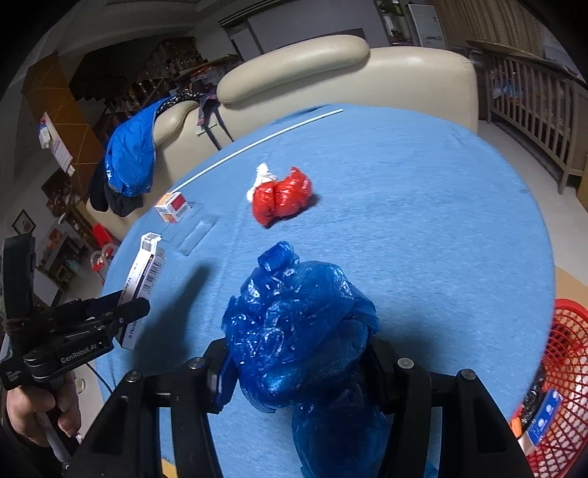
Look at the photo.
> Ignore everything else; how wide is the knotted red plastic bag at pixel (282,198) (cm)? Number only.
4.9
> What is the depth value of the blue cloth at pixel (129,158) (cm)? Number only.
69.9
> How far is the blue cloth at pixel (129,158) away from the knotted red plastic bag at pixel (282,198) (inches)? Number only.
35.3
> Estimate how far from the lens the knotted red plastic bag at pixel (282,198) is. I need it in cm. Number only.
26.7
